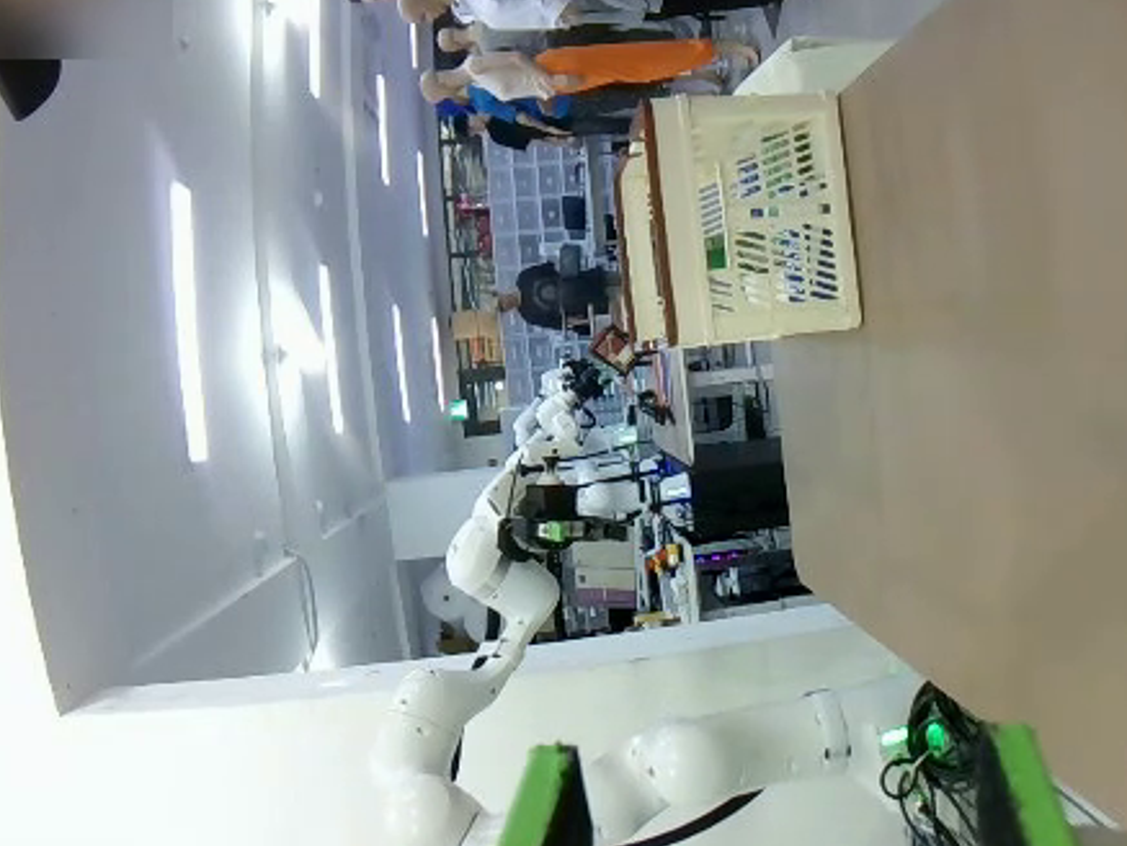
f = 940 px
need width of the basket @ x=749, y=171 0.184 m.
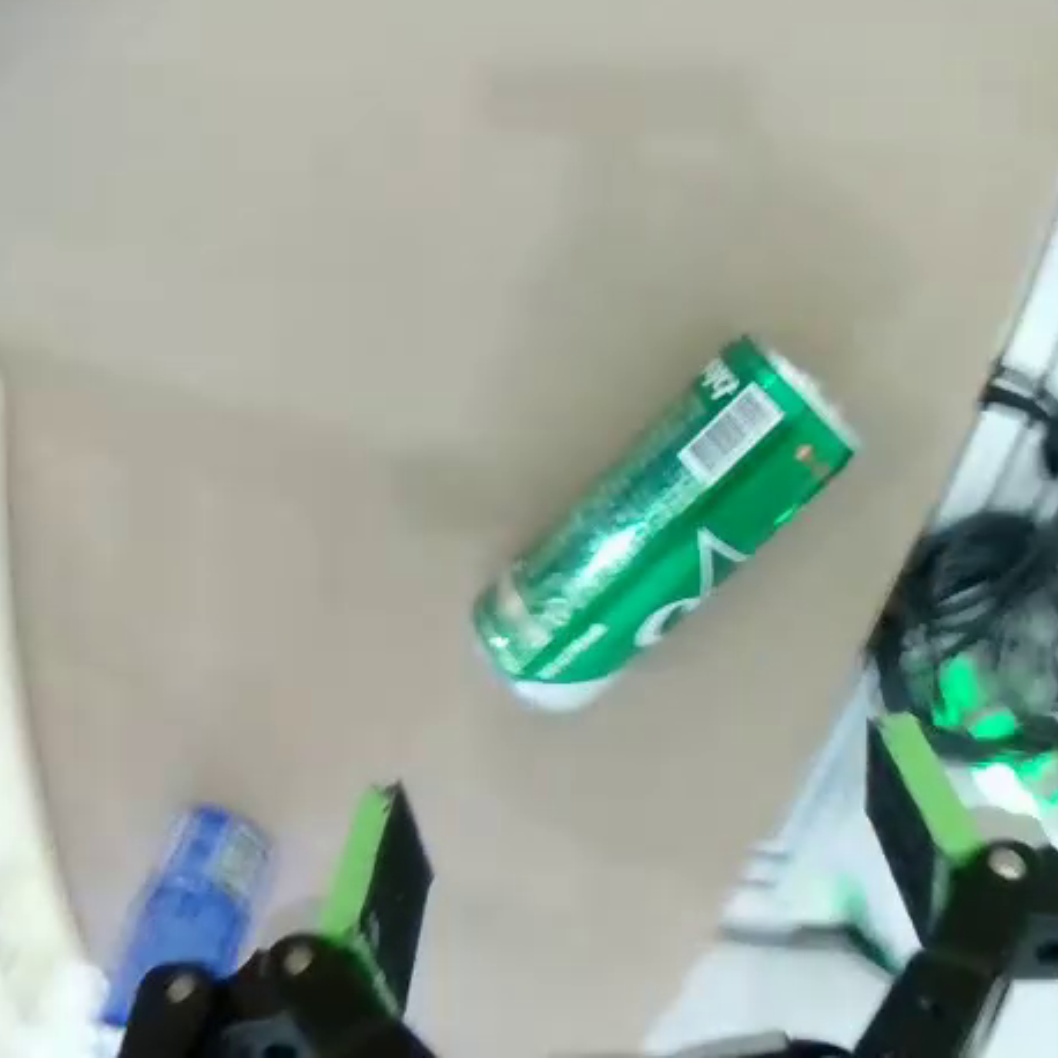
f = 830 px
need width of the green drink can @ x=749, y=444 0.047 m.
